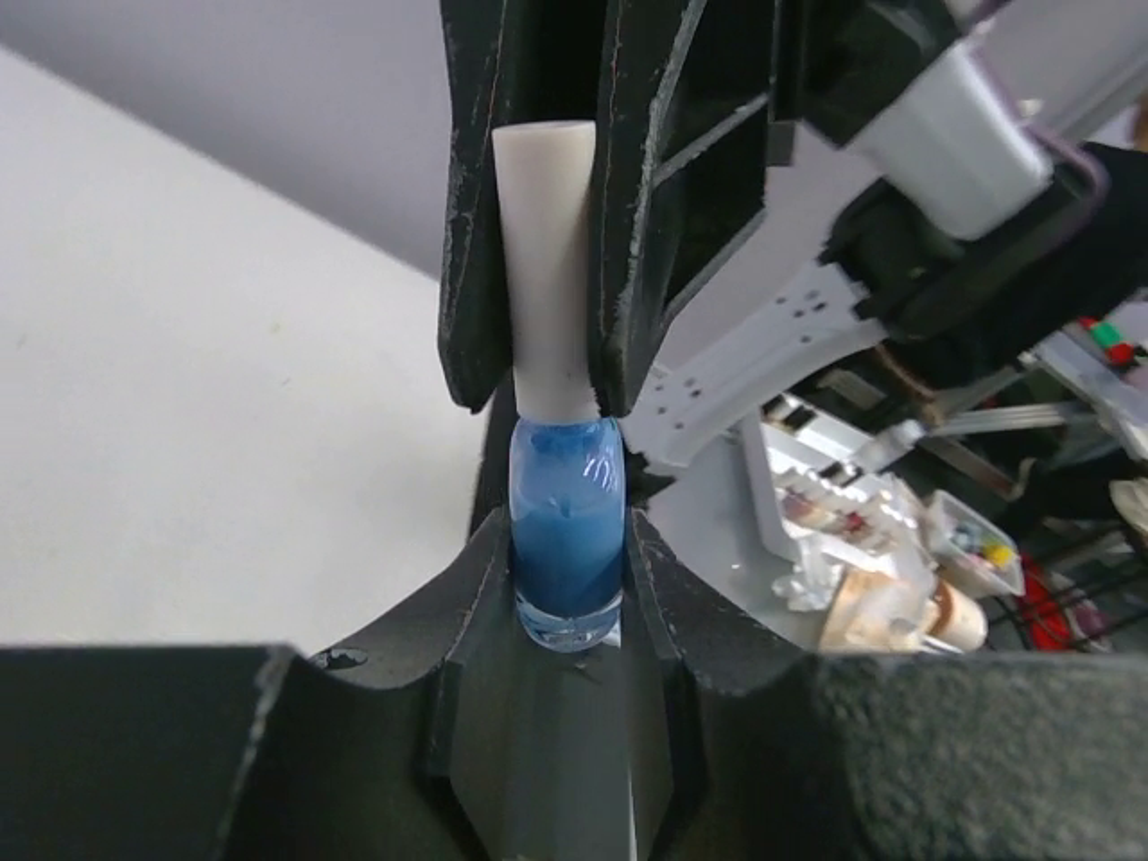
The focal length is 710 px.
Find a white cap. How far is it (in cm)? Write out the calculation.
Pixel: (544, 160)
Endpoints: (543, 122), (547, 422)
Apparent span = sqrt((547 - 543)^2 + (422 - 122)^2) = 300 px
Actual span ≈ 4.2 cm
Depth = focal length * actual span / apparent span = 710 * 4.2 / 300 = 9.9 cm
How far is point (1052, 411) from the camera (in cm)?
288.4
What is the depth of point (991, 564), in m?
2.445
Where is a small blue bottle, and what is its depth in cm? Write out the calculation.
Pixel: (567, 465)
Endpoints: (549, 122), (574, 649)
Apparent span = sqrt((574 - 549)^2 + (649 - 122)^2) = 528 px
Actual span ≈ 8.5 cm
Depth = focal length * actual span / apparent span = 710 * 8.5 / 528 = 11.4 cm
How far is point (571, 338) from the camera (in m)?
0.104
